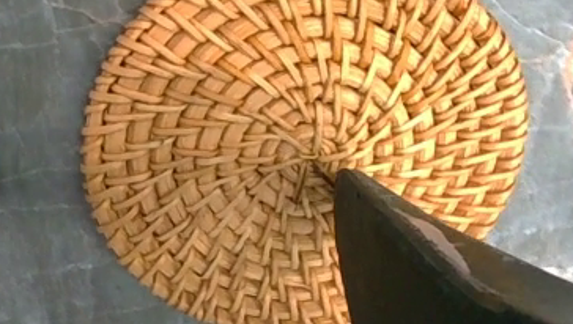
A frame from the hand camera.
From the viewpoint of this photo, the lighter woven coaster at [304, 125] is 0.151 m away.
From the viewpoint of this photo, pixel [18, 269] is 0.157 m away.
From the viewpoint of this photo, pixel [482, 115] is 0.160 m away.
